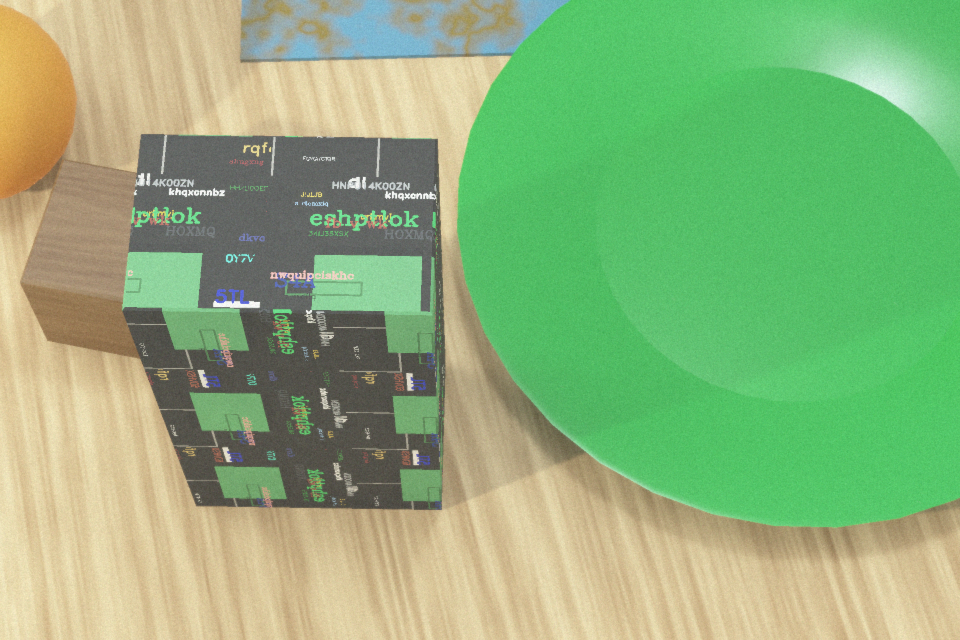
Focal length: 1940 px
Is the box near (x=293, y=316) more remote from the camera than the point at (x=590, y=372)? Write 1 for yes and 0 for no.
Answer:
0
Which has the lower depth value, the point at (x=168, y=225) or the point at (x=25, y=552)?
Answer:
The point at (x=168, y=225)
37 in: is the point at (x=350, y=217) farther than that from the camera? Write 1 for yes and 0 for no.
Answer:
0
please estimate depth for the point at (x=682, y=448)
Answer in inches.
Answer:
29.0 in
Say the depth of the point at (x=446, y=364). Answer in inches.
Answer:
30.3 in
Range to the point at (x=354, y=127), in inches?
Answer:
32.2 in
